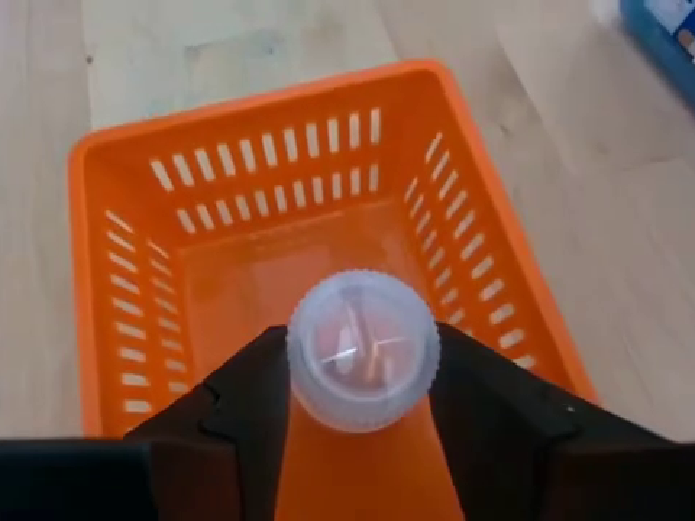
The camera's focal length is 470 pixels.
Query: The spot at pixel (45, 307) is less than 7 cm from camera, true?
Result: no
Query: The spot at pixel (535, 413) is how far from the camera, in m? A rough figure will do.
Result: Somewhere near 0.07 m.
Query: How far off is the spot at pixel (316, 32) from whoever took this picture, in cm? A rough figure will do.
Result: 22 cm or so.
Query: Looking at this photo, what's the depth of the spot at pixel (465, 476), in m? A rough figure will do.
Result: The spot at pixel (465, 476) sits about 0.09 m away.
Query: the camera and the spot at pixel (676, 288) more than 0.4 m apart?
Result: no
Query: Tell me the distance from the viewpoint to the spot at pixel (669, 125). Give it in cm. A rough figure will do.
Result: 20 cm.
